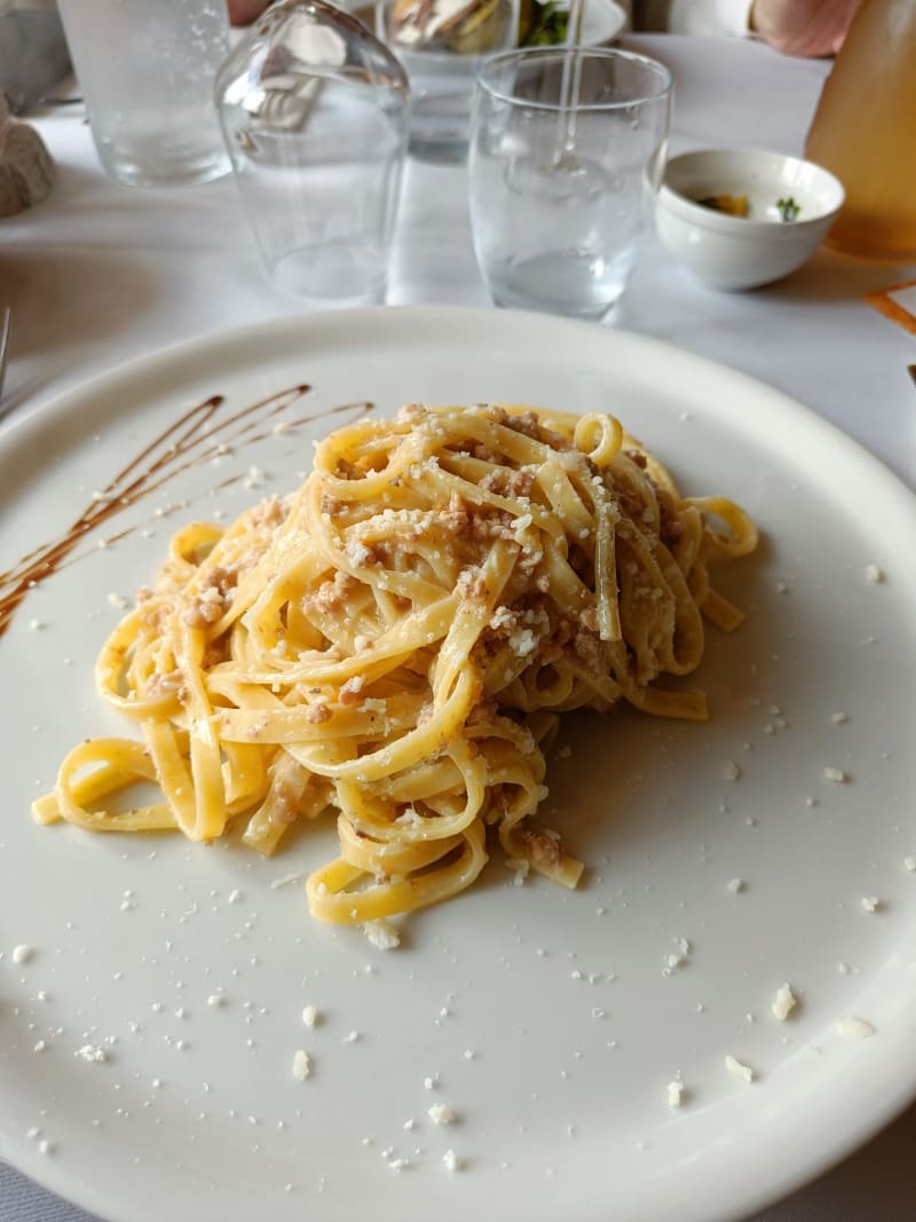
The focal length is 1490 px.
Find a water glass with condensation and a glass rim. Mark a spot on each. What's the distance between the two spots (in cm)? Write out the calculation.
Water glass with condensation: at (565, 175), depth ≈ 59.2 cm
Glass rim: at (579, 53), depth ≈ 58.5 cm
Difference in the image plane ≈ 4.6 cm
Depth difference = 59.2 - 58.5 = 0.7 cm
Straight-line distance = √(difference in the image plane² + depth difference²) = √(4.6² + 0.7²) = 4.7 cm
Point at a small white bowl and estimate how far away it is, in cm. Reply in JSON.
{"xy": [751, 233], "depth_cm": 57.3}
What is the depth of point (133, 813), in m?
0.42
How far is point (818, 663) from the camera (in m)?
0.45
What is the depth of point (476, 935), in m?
0.40
